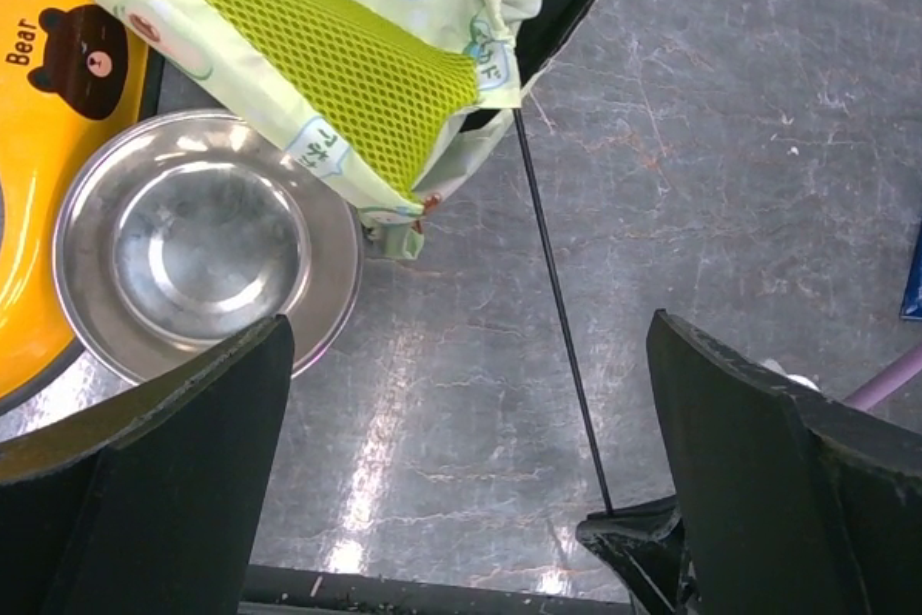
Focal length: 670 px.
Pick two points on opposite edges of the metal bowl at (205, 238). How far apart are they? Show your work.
Actual span ≈ 13.7 cm
Edges: (53, 250), (360, 238)
Apparent span = √((360 - 53)² + (250 - 238)²) = 307 px
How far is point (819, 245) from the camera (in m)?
0.523
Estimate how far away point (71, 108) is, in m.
0.291
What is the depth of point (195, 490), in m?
0.097
